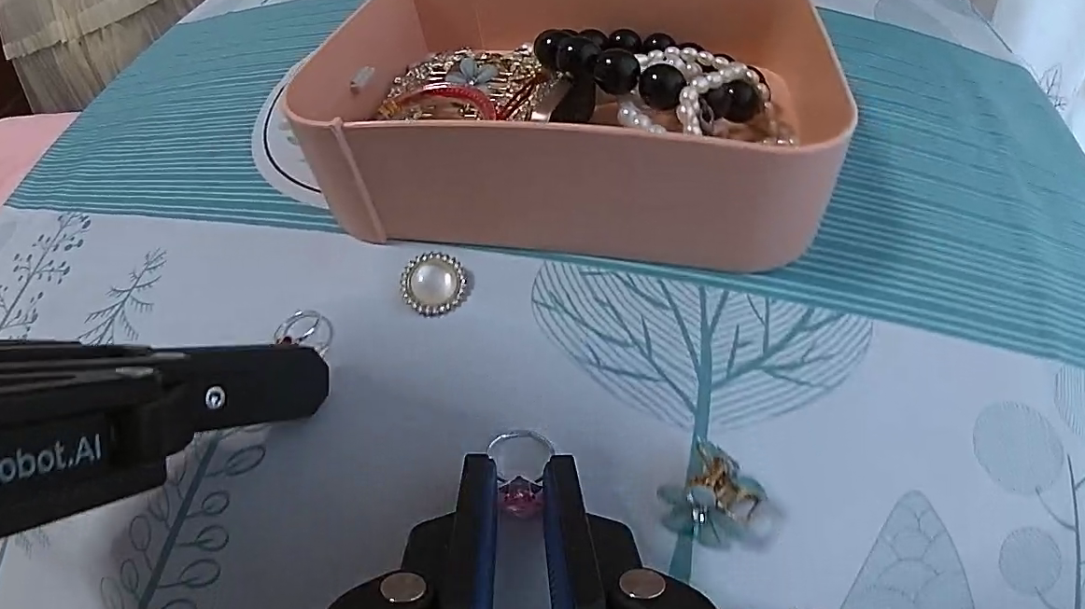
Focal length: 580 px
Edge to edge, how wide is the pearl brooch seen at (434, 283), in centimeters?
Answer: 2.2 centimeters
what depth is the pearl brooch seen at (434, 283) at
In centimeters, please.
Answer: 18.6 centimeters
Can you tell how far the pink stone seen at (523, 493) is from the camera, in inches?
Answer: 5.3 inches
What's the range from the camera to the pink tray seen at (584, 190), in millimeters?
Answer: 163 millimeters
